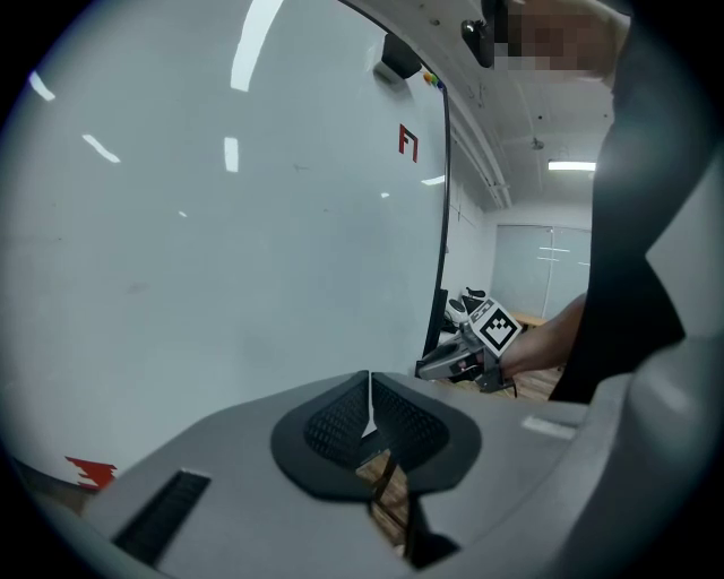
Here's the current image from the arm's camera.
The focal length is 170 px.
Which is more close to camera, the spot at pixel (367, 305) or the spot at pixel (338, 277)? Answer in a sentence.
Of the spot at pixel (367, 305) and the spot at pixel (338, 277), the one in front from the camera's view is the spot at pixel (338, 277).

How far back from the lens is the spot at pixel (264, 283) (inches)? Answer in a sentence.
Along the camera's viewing axis, the spot at pixel (264, 283) is 5.7 inches out.

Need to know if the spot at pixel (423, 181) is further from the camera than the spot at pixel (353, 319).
yep

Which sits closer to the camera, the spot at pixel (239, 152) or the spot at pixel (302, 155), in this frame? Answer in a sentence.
Between the spot at pixel (302, 155) and the spot at pixel (239, 152), the nearer to the camera turns out to be the spot at pixel (239, 152).

